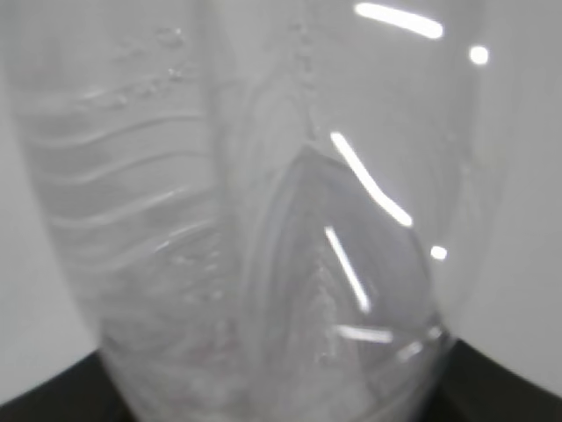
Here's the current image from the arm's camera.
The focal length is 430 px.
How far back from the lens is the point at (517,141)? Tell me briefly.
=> Approximately 13.0 in.
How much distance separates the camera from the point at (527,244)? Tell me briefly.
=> Roughly 12.2 in from the viewpoint.
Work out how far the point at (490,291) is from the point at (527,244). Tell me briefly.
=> About 1.7 in, straight-line.
